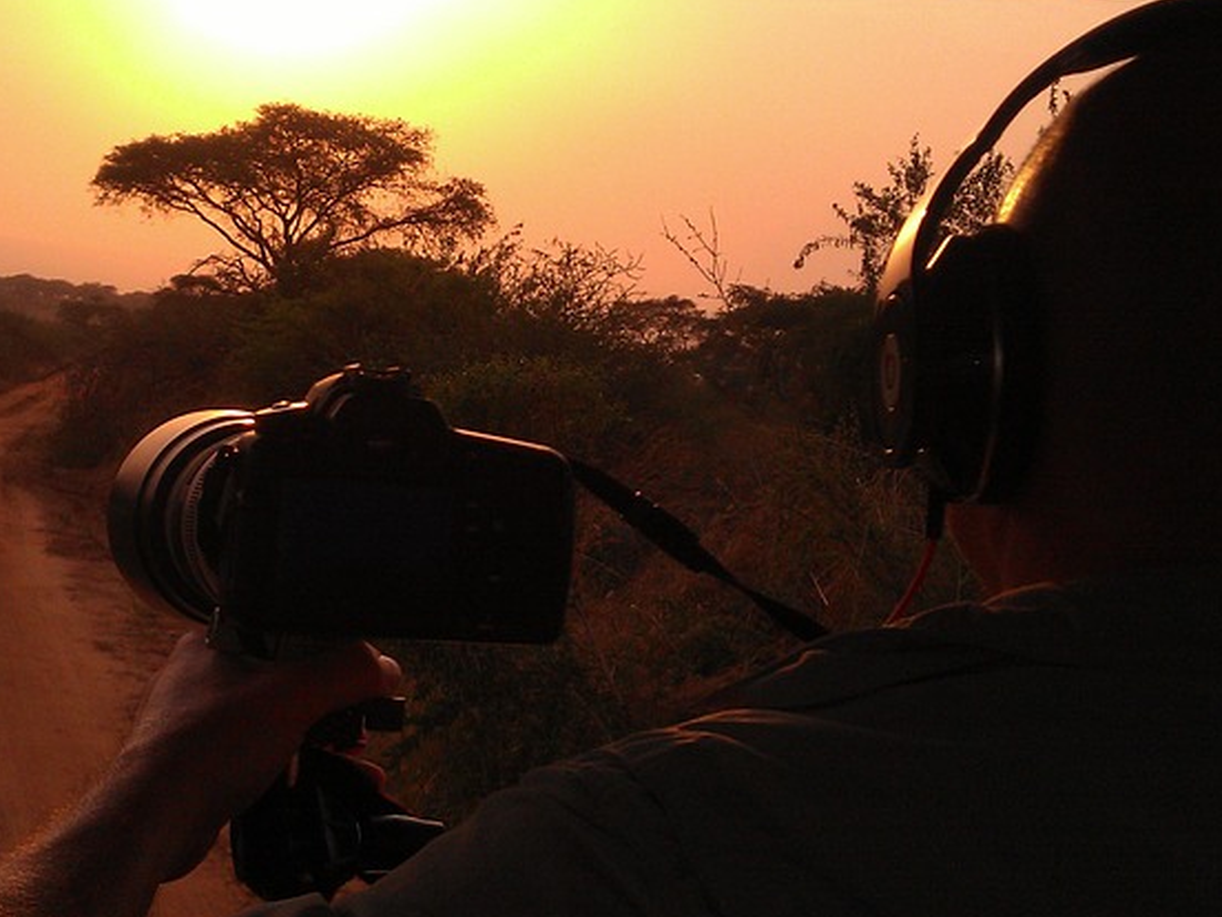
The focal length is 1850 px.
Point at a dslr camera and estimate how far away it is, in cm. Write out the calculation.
Position in the image: (348, 521)
Edges: (109, 503), (570, 539)
Size in pixels = √((570 - 109)² + (539 - 503)²) = 462 px
True size ≈ 16.9 cm
Depth = focal length × true size / size in pixels = 1850 × 16.9 / 462 = 67.7 cm
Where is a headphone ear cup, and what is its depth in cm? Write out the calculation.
Position in the image: (977, 366)
Edges: (970, 499), (984, 229)
Size in pixels = √((984 - 970)² + (499 - 229)²) = 270 px
True size ≈ 9.6 cm
Depth = focal length × true size / size in pixels = 1850 × 9.6 / 270 = 65.8 cm
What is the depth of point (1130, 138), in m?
0.579
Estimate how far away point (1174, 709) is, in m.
0.520
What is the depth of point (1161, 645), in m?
0.532
